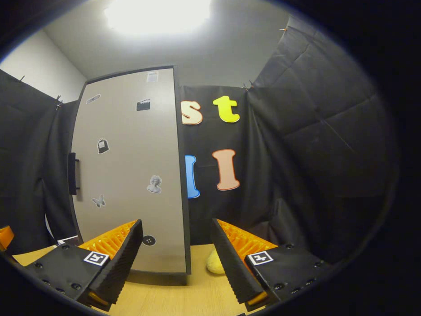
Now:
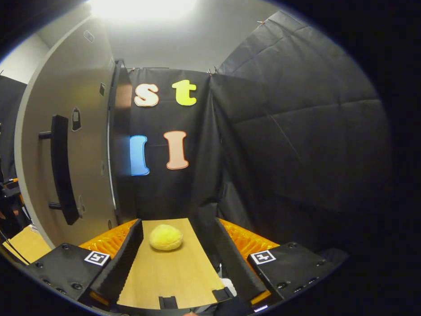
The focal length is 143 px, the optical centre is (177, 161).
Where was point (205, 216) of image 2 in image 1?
hidden
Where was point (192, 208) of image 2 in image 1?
hidden
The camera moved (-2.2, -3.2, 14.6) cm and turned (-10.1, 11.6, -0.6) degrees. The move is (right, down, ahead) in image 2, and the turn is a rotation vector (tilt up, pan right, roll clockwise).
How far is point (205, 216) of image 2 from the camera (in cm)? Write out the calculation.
Same point in image 1: hidden, so can't triangulate
Depth by eye ≈ 101.8 cm
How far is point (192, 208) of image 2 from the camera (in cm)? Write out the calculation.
Same point in image 1: hidden, so can't triangulate
Depth by eye ≈ 103.7 cm
